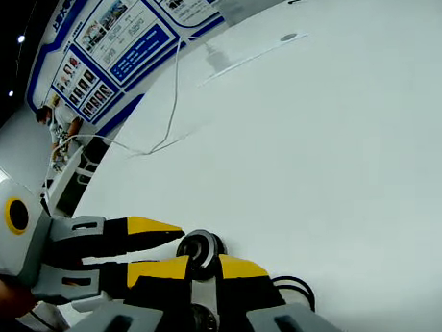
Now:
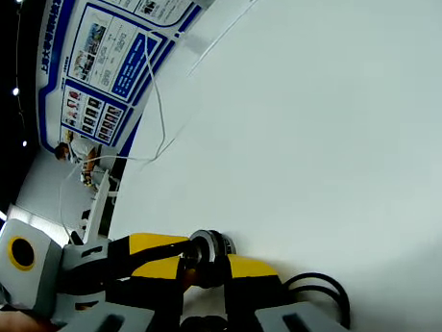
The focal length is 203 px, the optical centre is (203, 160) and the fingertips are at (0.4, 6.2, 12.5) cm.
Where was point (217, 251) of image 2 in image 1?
[216, 251]
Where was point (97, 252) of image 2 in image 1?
[90, 227]
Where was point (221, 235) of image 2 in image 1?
[217, 236]
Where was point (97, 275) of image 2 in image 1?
[87, 251]
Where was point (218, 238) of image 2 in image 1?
[217, 239]
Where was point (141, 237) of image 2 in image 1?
[138, 220]
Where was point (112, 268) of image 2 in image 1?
[105, 246]
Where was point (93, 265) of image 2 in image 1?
[84, 239]
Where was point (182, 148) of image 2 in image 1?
[182, 151]
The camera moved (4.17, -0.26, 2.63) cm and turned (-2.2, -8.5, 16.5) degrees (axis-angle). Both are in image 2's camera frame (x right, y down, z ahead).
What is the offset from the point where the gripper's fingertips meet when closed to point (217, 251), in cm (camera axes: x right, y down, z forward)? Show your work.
In image 1: (216, 251)
Lens distortion: small
Corrected for the turn = (216, 251) rotated by (2.2, 8.5, -16.5) degrees = (271, 233)
Shift in x = 271 − 217 = 54 px
Pixels from centre = 271 − 203 = 68 px
Depth = (focal length × move right − pixels from centre × move ahead) / shift = (203 × 4.17 − 68 × 2.63) / 54 = (846.51 − 178.84) / 54 = 667.67 / 54 = 12.4 cm
Right of the camera ≈ 0.9 cm
Down from the camera ≈ 5.9 cm
Offset = (right, down, depth) − fingertips = (0.9, 5.9, 12.4) − (0.4, 6.2, 12.5) = (0.5, -0.3, -0.1) cm
Between the fingers? yes
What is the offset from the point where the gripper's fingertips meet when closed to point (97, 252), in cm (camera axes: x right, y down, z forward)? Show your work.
In image 1: (90, 227)
Lens distortion: too large to triangulate
Depth ≈ 14.5 cm
Right of the camera ≈ -9.1 cm
Down from the camera ≈ 7.9 cm
Offset = (right, down, depth) − fingertips = (-9.1, 7.9, 14.5) − (0.4, 6.2, 12.5) = (-9.5, 1.7, 2.0) cm
Between the fingers? no
